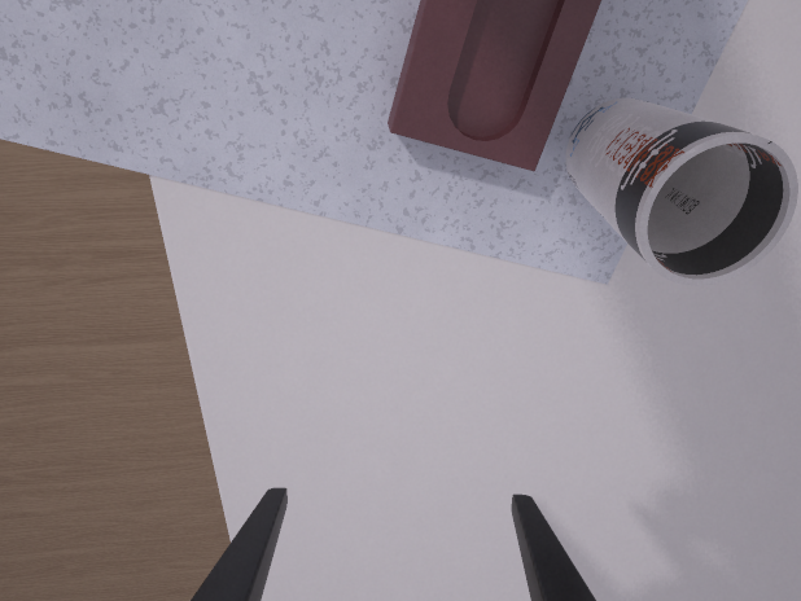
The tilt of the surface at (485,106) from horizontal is 0 deg.
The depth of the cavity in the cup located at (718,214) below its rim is 8.0 cm.
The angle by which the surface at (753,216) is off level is 89 deg.
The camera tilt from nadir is 29 deg.
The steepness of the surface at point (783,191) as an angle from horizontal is 87 deg.
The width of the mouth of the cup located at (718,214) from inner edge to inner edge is 4.9 cm.
